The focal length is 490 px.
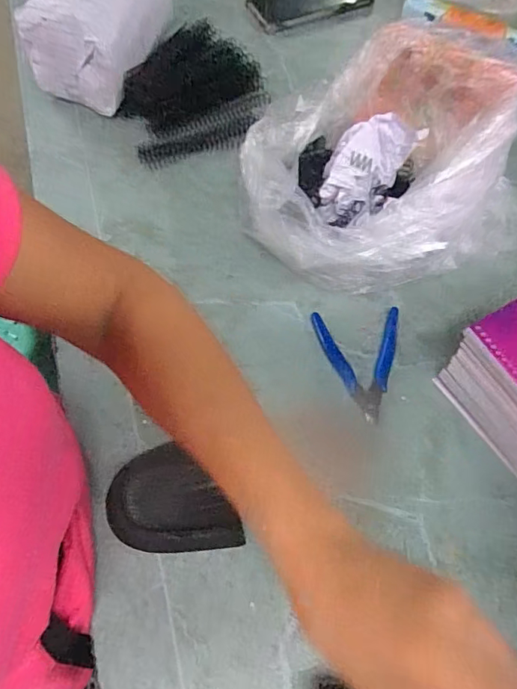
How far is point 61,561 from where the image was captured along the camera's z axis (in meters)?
0.345

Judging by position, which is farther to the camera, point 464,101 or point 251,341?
point 464,101

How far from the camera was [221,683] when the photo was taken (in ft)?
1.192

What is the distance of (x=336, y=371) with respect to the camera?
484 millimetres

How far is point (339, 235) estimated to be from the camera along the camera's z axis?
0.471 metres

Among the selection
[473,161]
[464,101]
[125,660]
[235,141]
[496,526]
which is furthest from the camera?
[235,141]

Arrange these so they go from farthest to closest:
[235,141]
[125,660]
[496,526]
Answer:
[235,141]
[496,526]
[125,660]

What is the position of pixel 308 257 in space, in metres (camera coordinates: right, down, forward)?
(0.050, -0.088, 0.504)

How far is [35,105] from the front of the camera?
2.128 feet

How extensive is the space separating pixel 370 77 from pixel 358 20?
25.8 centimetres

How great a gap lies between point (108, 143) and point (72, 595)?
50.8 centimetres

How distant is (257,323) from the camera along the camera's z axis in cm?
50.0

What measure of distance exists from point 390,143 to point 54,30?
393 mm

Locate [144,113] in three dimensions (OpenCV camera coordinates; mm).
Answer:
(-144, -288, 616)

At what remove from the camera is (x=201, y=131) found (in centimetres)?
61.7

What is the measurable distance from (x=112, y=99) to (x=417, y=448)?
52.6 centimetres

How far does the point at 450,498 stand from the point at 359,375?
13.6 cm

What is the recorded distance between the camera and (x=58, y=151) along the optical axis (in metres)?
0.612

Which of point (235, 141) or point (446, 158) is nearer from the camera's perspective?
point (446, 158)

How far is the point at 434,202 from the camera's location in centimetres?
45.8

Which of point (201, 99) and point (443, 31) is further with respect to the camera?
point (201, 99)

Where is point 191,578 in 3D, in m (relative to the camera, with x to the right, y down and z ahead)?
(-0.056, 0.195, 0.393)

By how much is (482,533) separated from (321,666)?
0.579 ft
